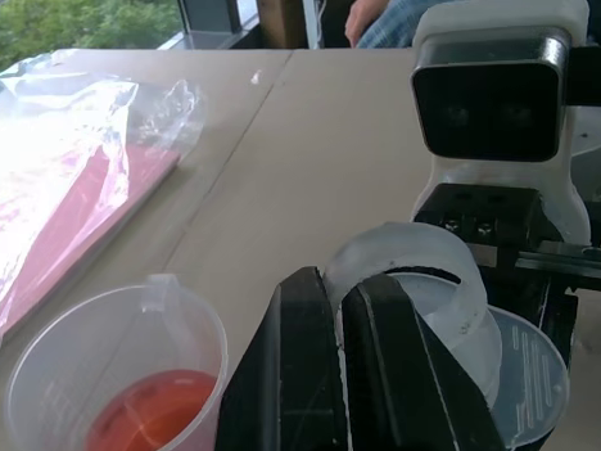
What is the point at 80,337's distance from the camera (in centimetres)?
23.8

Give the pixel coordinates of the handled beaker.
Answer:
(125, 427)

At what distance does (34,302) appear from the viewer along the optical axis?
0.347 metres

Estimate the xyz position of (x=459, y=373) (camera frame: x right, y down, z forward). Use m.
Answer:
(0.021, 0.019, 0.066)

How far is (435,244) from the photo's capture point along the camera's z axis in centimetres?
11.4

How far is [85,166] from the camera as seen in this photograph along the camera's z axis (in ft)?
1.567

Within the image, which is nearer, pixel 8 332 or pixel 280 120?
pixel 8 332

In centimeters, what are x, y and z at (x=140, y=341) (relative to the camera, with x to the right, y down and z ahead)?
(-8.2, 5.9, 25.6)

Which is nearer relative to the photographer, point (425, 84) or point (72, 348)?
point (425, 84)

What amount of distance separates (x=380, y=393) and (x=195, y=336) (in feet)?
0.662

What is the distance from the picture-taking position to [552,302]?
168 millimetres

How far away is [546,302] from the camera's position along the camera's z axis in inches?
6.49

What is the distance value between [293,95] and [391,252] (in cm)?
47.7

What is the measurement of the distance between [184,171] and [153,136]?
0.051m

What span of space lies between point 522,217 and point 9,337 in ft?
1.072

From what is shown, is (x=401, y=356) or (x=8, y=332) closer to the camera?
(x=401, y=356)

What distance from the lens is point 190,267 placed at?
383mm

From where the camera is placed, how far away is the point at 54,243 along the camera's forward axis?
0.394 metres
